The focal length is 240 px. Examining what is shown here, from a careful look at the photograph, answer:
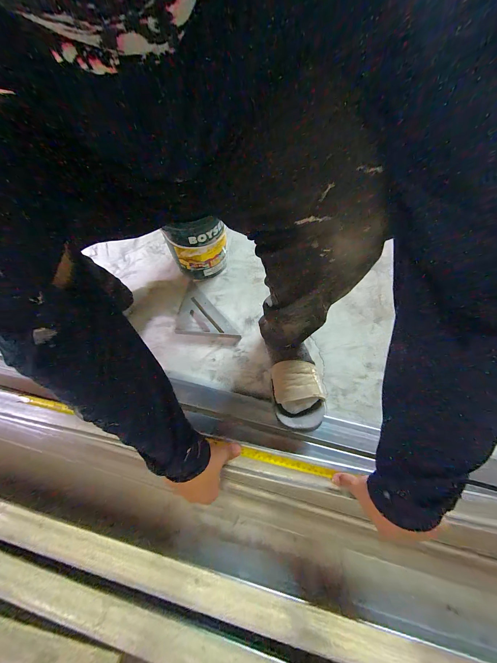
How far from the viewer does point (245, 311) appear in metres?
0.64

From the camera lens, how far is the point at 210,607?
36.1 cm

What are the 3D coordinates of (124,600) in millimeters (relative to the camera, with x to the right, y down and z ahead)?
(-191, 414, 367)

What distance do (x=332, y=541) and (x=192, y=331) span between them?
517mm

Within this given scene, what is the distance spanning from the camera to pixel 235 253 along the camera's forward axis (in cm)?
70.8

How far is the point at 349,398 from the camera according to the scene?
0.53 metres

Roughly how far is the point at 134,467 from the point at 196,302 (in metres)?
0.41

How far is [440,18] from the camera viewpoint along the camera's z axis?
0.16m

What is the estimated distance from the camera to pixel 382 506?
289 millimetres

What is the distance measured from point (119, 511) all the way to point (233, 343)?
1.280 feet

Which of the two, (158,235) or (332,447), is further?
(158,235)

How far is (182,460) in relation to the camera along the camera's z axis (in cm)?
33.0

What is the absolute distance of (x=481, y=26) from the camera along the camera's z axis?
141mm

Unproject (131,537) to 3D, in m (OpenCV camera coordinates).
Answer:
(-0.191, 0.337, 0.389)

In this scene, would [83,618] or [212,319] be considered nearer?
[83,618]

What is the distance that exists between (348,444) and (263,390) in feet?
0.66

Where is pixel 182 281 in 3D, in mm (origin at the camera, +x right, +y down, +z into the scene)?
(-193, -147, 699)

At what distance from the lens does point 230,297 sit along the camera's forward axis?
66.1 cm

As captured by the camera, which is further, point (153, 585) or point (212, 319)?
point (212, 319)

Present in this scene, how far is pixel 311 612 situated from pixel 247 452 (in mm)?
229

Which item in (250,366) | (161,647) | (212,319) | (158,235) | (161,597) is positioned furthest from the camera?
(158,235)

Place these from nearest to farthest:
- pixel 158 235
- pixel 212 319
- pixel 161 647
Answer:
pixel 161 647
pixel 212 319
pixel 158 235

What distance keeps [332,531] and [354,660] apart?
144mm
